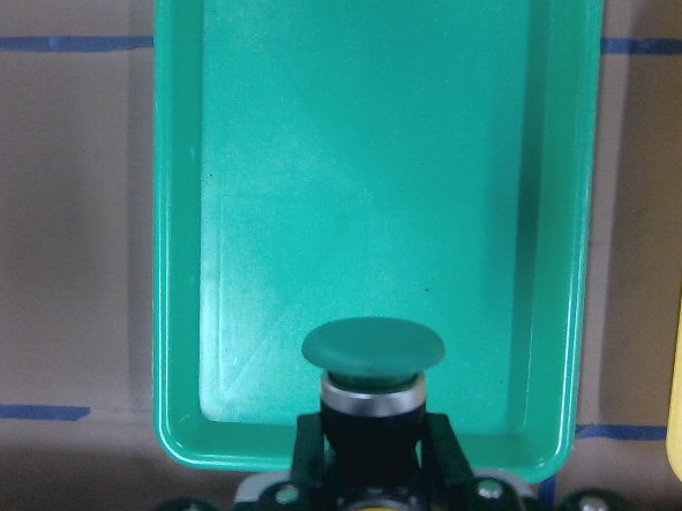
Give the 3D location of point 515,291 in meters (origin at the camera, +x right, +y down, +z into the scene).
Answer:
(0.108, 0.022, 0.333)

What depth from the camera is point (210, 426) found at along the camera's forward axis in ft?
1.129

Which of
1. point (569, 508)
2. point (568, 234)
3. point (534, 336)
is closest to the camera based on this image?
point (569, 508)

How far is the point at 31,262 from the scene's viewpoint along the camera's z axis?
344mm

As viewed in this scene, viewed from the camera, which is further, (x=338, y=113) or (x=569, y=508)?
(x=338, y=113)

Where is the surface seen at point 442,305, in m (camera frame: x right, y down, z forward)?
(0.063, 0.031, 0.336)

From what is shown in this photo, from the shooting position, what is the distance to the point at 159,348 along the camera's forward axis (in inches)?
12.64

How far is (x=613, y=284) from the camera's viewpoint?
0.333 meters

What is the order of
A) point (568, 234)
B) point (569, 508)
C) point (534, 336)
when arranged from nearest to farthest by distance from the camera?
point (569, 508) < point (568, 234) < point (534, 336)

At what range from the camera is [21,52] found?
33.2cm

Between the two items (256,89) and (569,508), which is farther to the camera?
(256,89)

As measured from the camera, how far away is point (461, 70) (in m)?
0.323

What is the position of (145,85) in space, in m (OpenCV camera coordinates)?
(-0.121, -0.106, 0.331)

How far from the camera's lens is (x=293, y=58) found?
1.068ft

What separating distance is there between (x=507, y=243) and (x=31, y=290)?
1.001ft

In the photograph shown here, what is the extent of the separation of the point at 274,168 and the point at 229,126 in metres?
0.038

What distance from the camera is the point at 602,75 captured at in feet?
1.058

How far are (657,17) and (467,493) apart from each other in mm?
323

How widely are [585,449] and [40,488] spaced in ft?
1.183

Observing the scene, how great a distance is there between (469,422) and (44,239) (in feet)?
0.972

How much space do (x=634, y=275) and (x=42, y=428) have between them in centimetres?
39.4

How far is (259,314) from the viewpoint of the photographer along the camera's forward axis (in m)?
0.340
